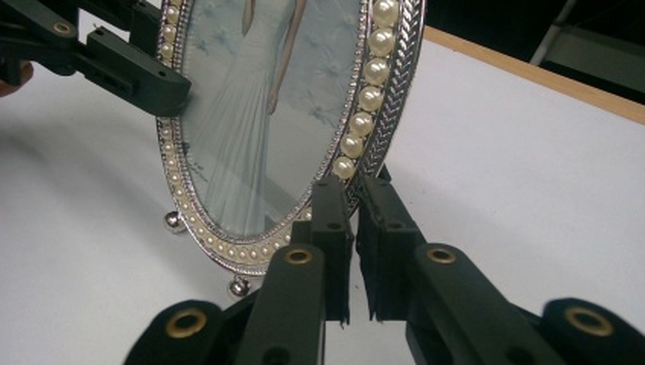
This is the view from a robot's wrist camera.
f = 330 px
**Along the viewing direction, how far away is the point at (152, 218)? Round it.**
19 cm, roughly.

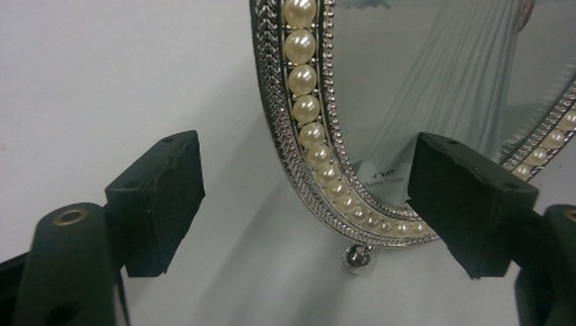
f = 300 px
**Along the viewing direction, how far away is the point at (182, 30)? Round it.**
22 cm, roughly.

